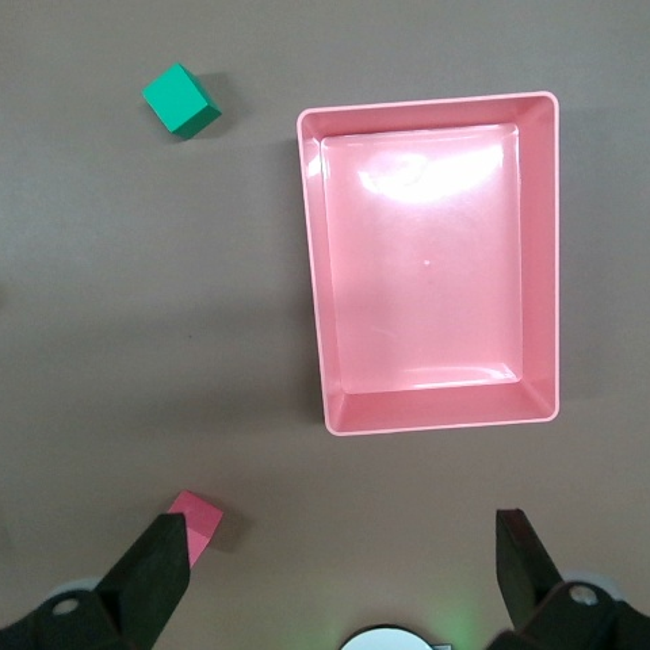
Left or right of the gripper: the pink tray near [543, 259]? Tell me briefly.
Easy: right.
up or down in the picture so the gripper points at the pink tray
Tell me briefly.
Looks like up.
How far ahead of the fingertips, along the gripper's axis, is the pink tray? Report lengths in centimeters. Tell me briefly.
Roughly 38 cm ahead of the tips.
